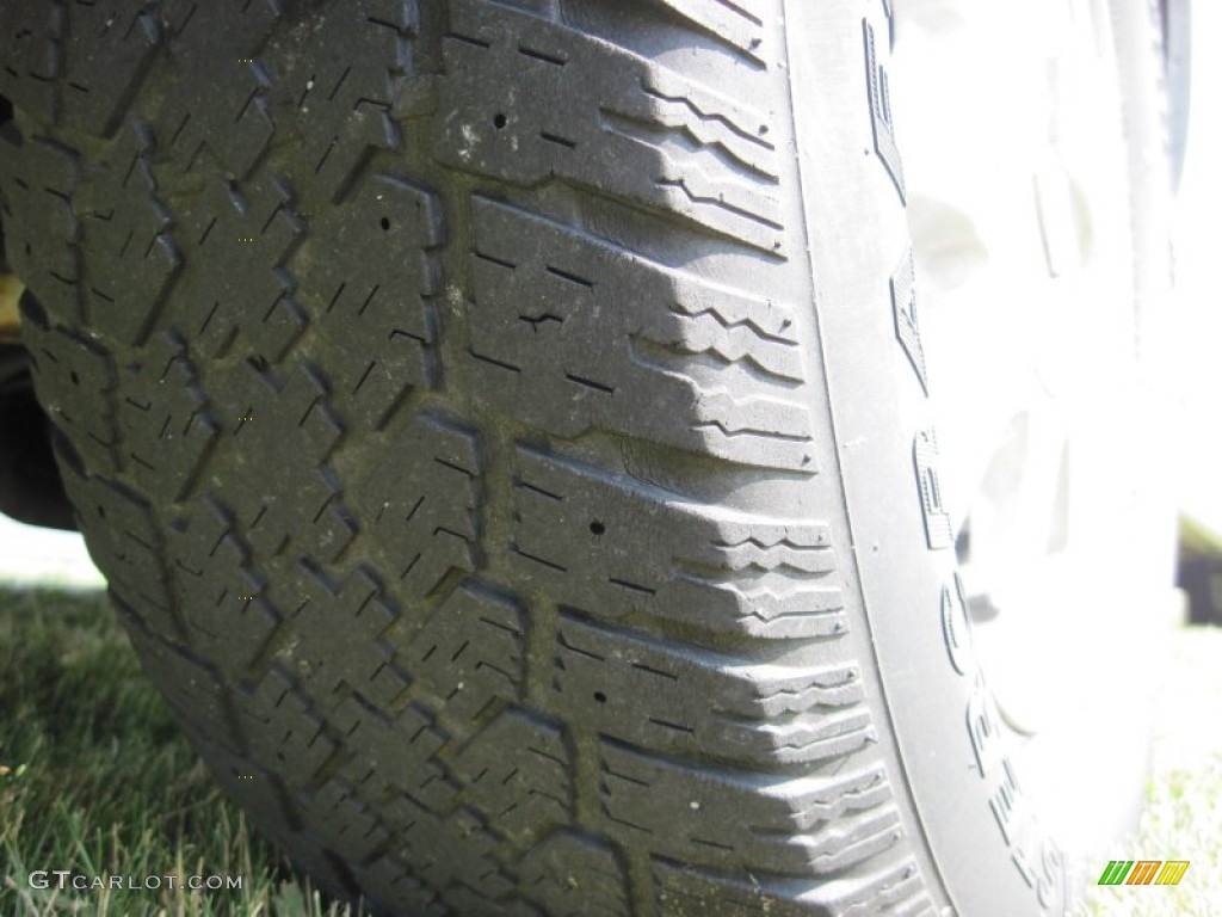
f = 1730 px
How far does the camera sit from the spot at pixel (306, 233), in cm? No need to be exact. Approximately 32 centimeters.
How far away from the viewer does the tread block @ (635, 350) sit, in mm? It's about 306 millimeters away.
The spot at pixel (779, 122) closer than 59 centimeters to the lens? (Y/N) Y
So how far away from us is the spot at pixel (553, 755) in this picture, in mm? 332 millimeters, roughly.
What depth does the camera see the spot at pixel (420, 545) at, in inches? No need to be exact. Estimated at 13 inches.
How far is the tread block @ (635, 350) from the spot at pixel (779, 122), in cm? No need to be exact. Roughly 5 centimeters.
